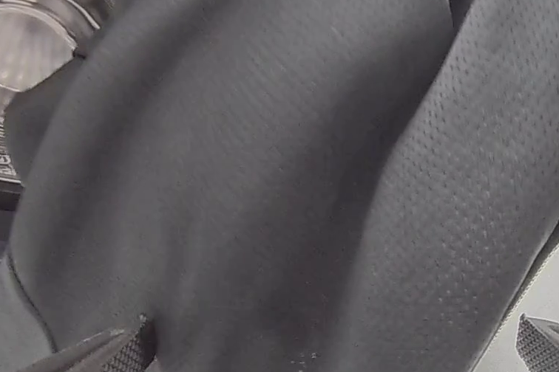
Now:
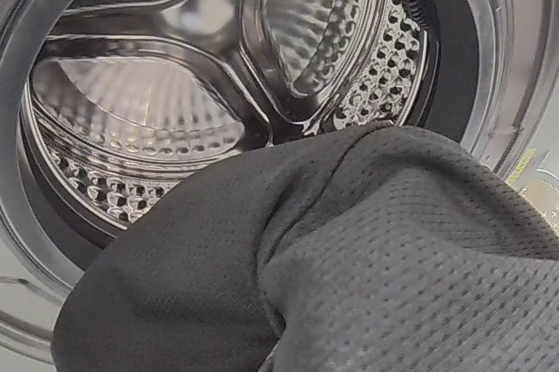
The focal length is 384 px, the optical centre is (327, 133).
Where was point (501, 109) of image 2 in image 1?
out of view
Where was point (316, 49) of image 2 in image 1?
hidden
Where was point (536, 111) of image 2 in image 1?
hidden
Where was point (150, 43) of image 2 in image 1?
out of view
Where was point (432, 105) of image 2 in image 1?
hidden
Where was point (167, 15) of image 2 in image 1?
out of view
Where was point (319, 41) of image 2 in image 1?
out of view
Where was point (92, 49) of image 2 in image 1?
out of view
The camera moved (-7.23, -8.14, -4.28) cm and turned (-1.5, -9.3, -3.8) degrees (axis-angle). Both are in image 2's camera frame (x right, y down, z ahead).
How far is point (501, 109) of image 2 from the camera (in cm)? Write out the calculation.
Same point in image 1: out of view, so can't triangulate
Depth by eye ≈ 29.7 cm
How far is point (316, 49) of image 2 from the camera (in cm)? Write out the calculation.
Same point in image 1: hidden, so can't triangulate
Depth by eye ≈ 54.1 cm
